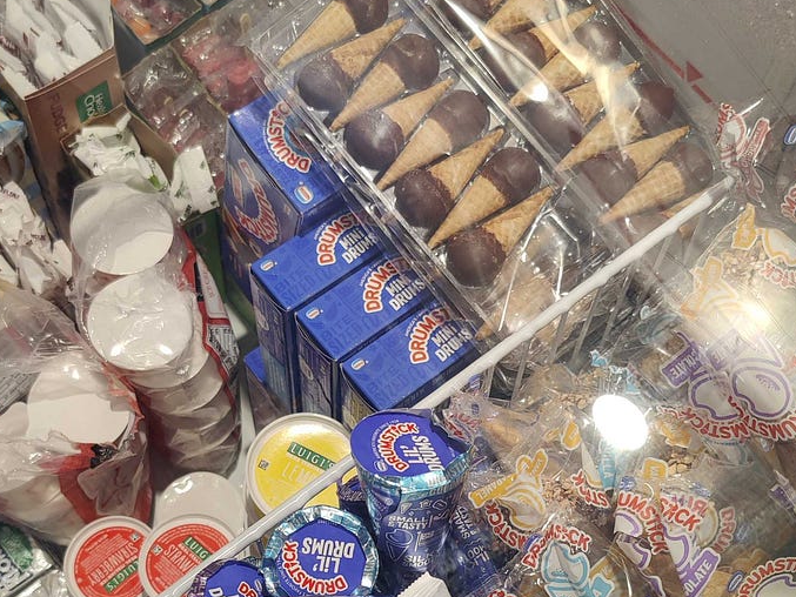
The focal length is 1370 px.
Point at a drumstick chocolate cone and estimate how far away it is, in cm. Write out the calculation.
Pixel: (492, 190)
Edge pixels: (430, 243), (533, 155)
Apparent size = sqrt((533 - 430)^2 + (243 - 155)^2) = 135 px
Real size: about 7.9 cm
Distance = focal length * real size / apparent size = 1370 * 7.9 / 135 = 80.2 cm
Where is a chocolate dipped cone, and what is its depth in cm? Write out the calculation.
Pixel: (666, 183)
Edge pixels: (602, 219), (709, 156)
Apparent size = sqrt((709 - 602)^2 + (219 - 156)^2) = 124 px
Real size: about 7.1 cm
Distance = focal length * real size / apparent size = 1370 * 7.1 / 124 = 78.4 cm
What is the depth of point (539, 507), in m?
0.69
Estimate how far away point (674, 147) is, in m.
0.80
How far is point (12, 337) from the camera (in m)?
0.83
